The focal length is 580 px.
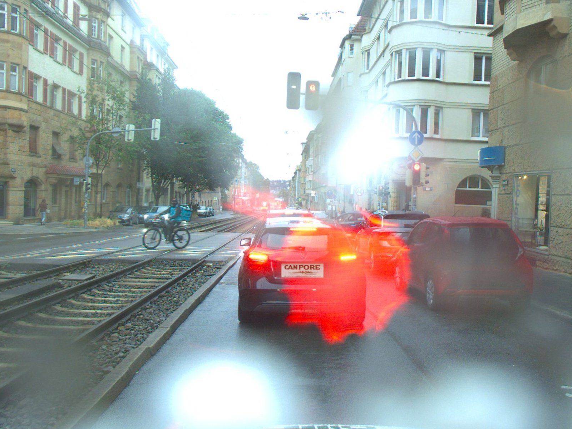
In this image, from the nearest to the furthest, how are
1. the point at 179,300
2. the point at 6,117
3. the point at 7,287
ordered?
1. the point at 179,300
2. the point at 7,287
3. the point at 6,117

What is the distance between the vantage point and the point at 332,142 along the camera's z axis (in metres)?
72.7

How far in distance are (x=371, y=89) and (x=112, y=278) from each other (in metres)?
37.4

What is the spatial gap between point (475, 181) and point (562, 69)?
83.5 feet

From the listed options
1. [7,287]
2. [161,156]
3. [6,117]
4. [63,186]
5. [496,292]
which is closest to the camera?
[496,292]

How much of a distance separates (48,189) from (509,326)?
3741 cm

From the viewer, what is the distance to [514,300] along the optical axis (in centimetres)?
889

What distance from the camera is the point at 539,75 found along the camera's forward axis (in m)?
16.6

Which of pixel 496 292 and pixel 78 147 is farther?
pixel 78 147

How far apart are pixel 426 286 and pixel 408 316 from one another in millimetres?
1315

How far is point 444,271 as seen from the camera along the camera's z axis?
8950 mm

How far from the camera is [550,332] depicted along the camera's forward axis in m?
7.47

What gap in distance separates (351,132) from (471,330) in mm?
49092

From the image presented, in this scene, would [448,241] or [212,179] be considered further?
[212,179]

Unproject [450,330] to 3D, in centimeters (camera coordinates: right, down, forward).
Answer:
(221, 148, 770)

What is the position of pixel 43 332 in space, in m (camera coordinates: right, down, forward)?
(-3.21, 1.49, 7.73)

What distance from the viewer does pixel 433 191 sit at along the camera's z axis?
112 ft

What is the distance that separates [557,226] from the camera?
14.4 meters

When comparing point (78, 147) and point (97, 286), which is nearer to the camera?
point (97, 286)

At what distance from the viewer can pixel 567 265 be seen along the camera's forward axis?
13.9m

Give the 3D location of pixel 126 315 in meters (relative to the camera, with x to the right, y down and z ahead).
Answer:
(-2.29, 1.38, 8.36)

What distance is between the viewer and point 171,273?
1482 cm

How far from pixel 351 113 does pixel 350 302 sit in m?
50.8
